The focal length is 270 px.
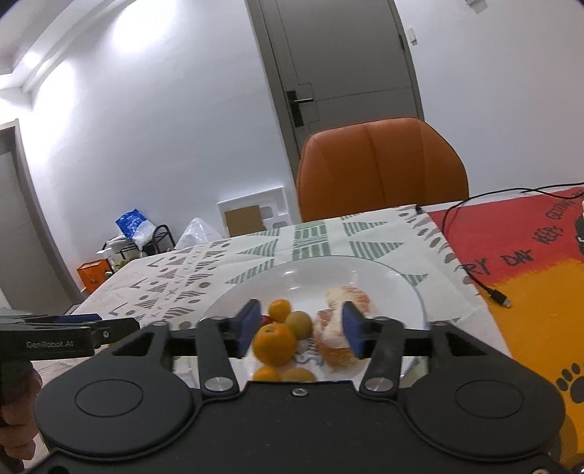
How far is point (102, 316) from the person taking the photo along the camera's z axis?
367mm

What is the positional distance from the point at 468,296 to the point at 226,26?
1.852 metres

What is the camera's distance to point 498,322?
19.6cm

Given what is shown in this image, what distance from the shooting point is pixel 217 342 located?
0.076 meters

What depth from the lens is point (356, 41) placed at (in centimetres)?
127.7

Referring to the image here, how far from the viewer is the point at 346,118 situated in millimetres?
1488

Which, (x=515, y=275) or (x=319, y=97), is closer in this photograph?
(x=515, y=275)

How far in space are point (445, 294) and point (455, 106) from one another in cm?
119.5

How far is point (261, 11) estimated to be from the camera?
1.215 m

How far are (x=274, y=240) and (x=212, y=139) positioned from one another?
4.561ft

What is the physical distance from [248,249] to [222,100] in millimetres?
1407

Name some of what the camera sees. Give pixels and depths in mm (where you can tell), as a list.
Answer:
- black cable (498, 296)
- green-brown fruit (298, 323): 235 mm
- large orange (275, 345): 212 mm
- white plate (402, 288): 229 mm

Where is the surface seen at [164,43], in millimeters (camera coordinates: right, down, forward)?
(-915, -1337, 1304)

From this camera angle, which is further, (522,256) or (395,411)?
(522,256)

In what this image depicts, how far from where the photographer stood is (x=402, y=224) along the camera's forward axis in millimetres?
411

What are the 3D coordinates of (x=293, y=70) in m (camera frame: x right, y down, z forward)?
(-0.037, -1.015, 1.386)

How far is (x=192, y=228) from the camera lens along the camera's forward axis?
65.36 inches

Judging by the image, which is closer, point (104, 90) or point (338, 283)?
point (338, 283)
